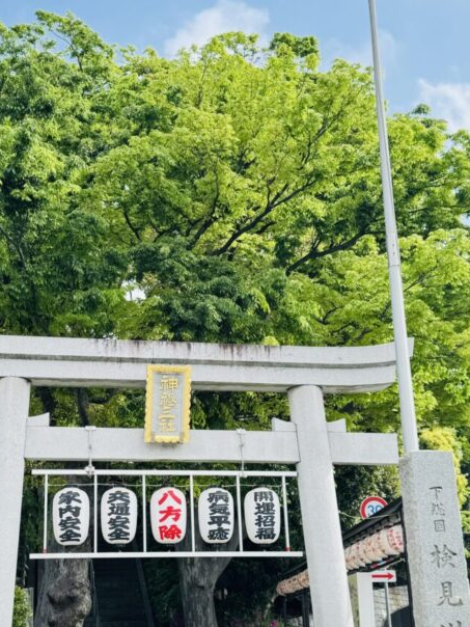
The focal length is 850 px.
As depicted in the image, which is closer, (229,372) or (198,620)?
(229,372)

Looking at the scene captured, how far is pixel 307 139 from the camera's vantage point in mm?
15740

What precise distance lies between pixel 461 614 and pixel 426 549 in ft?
2.36

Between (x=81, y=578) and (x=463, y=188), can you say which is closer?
(x=81, y=578)

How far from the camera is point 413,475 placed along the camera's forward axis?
370 inches

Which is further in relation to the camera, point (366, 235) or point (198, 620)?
point (198, 620)

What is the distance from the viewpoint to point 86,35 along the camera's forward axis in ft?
71.2

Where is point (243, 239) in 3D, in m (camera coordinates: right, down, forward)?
(0.16, -1.46, 16.92)

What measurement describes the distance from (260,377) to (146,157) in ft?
16.0

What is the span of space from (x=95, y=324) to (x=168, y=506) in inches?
178

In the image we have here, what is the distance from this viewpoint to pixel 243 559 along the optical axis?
23533 millimetres

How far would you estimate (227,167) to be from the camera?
15156 mm

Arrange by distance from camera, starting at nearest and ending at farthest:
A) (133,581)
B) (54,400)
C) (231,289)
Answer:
(231,289), (54,400), (133,581)

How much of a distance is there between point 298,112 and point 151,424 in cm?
707

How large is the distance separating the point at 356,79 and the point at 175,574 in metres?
15.4

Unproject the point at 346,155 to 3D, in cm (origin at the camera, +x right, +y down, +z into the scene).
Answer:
(208, -298, 1642)

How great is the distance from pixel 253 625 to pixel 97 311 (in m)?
12.9

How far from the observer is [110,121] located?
17899mm

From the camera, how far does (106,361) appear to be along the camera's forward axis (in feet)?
38.0

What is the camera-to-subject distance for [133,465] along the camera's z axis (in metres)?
18.5

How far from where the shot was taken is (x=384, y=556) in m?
11.8

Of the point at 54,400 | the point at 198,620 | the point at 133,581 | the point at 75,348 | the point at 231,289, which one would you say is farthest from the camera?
the point at 133,581

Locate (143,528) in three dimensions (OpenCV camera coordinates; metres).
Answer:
(-1.21, 2.86, 11.18)
